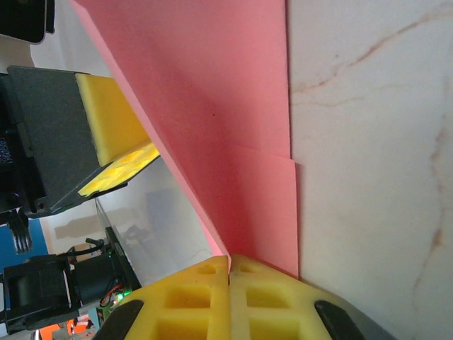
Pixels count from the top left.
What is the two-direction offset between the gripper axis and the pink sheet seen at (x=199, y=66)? left: 0.9 cm, up: 6.3 cm
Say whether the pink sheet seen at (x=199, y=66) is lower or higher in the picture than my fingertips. higher
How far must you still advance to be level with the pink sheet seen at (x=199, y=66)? around 1.8 cm
